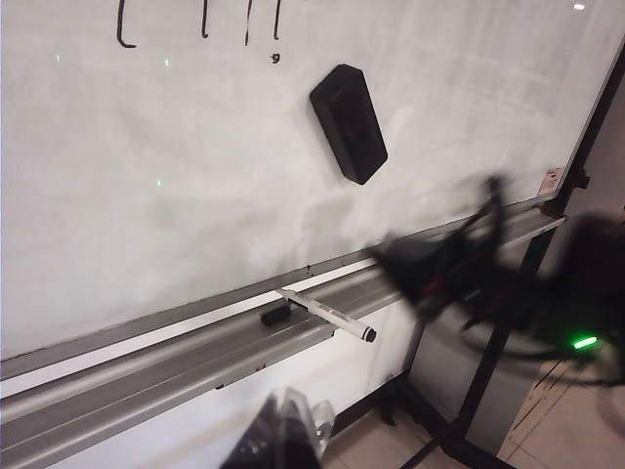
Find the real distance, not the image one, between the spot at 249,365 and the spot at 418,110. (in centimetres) Close to 35.1cm.
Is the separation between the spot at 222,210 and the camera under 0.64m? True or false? true
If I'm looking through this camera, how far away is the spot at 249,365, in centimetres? Depth: 43.1cm.
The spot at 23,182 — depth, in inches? Its depth is about 11.1in.
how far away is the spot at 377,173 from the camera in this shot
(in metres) It's about 0.541m away.
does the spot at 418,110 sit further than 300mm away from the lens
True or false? true
